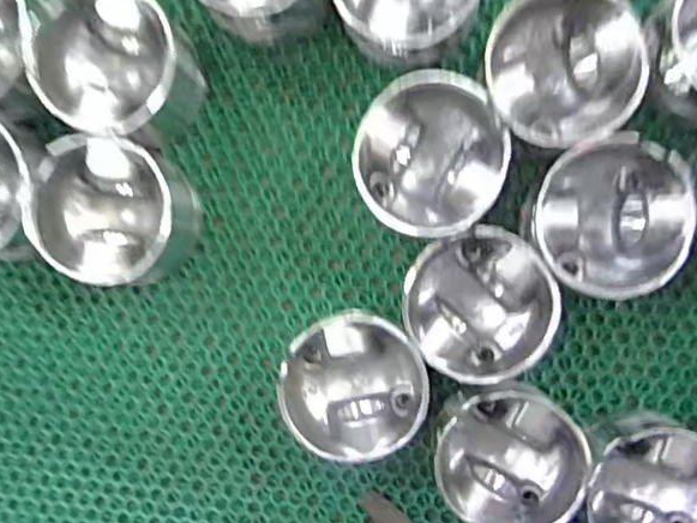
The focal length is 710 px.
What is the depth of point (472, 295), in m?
0.404
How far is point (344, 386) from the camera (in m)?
0.414
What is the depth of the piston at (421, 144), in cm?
43.5
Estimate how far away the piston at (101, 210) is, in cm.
45.4
